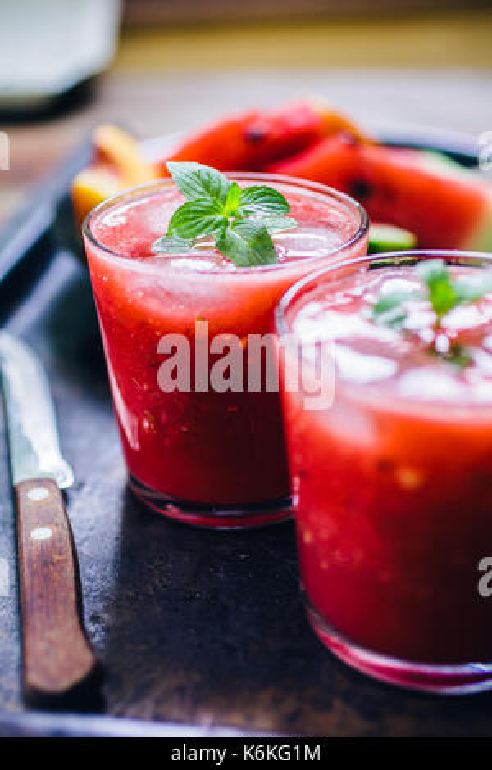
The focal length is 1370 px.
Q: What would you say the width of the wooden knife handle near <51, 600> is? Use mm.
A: About 16 millimetres
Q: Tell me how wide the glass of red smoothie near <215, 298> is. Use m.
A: About 0.082 metres
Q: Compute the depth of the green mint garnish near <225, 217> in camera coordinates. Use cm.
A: About 40.2 centimetres
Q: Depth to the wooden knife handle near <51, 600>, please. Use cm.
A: About 37.4 centimetres
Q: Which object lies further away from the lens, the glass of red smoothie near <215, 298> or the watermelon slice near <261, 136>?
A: The watermelon slice
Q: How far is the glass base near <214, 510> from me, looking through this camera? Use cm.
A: About 42.3 centimetres
